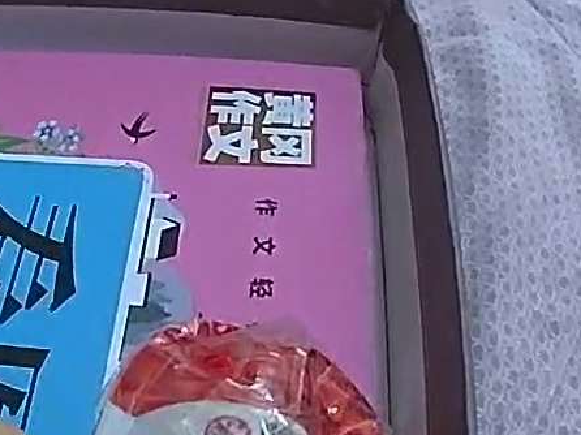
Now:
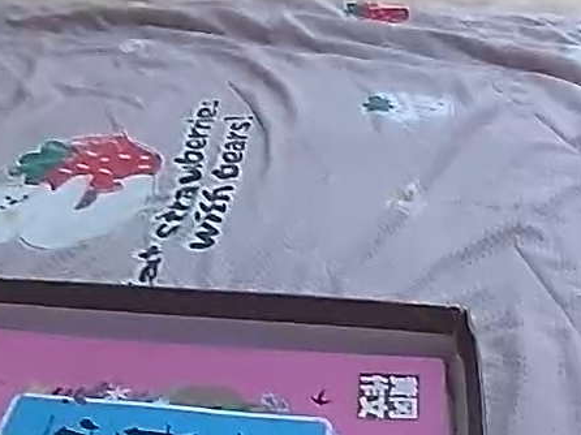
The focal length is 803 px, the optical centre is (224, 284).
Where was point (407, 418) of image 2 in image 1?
[292, 164]
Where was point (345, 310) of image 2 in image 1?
out of view
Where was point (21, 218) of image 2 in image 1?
out of view
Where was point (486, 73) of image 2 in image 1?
out of view
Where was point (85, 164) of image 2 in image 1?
out of view
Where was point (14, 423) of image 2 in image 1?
out of view
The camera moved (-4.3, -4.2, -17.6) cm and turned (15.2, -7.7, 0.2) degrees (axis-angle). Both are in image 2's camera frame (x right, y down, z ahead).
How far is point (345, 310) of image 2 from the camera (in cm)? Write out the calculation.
Match in image 1: out of view, so can't triangulate
Depth by eye ≈ 42.8 cm
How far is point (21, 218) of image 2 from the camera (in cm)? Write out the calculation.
Match in image 1: out of view, so can't triangulate
Depth by eye ≈ 56.0 cm
